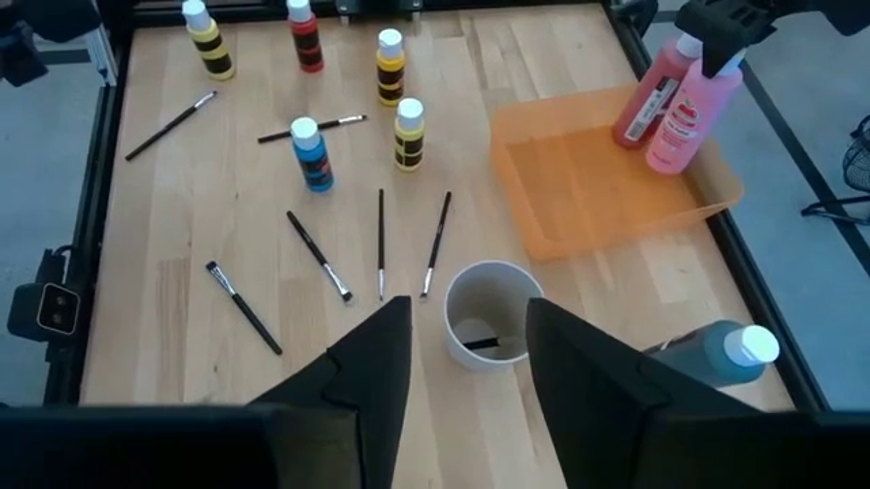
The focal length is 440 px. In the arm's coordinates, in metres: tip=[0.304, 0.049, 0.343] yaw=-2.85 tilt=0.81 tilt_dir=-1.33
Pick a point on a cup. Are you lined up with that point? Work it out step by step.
Cup: at (494, 287)
Going straight down, the gripper lands at: (427, 421)
Offset right in the picture ≈ 0.058 m
Offset up in the picture ≈ 0.109 m
Picture right, in the arm's axes = (cos(yaw), sin(yaw)) = (cos(-2.85), sin(-2.85)) = (-0.958, -0.287)
Picture up, in the arm's axes = (-sin(yaw), cos(yaw)) = (0.287, -0.958)
Move = offset right * picture right + offset up * picture up = 0.058 * (-0.958, -0.287) + 0.109 * (0.287, -0.958) = (-0.024, -0.121) m
Goal = tip + move = (0.304, 0.049) + (-0.024, -0.121) = (0.280, -0.072) m
Distance to move = sqrt((-0.024)^2 + (-0.121)^2) = 0.123 m
Lined up (within 0.02 m)? 0.123 >= 0.02, so no
